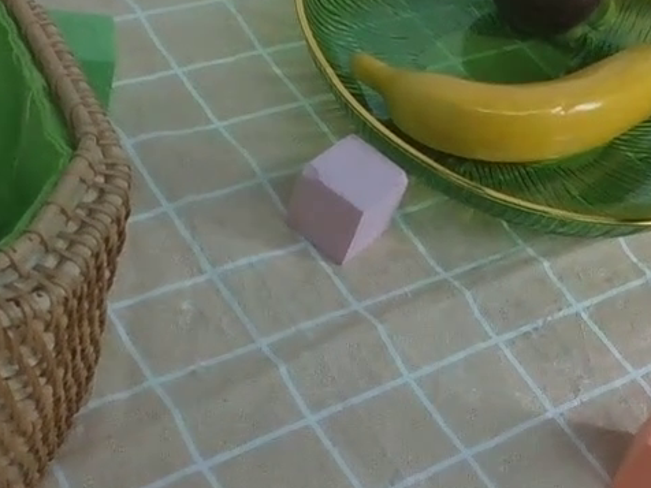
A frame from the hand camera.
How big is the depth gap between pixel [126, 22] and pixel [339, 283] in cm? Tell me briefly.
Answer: Around 8.9 cm deeper.
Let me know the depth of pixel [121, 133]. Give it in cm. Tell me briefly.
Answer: 57.2 cm.
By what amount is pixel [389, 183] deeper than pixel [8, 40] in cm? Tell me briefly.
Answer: It's 14.5 cm deeper.
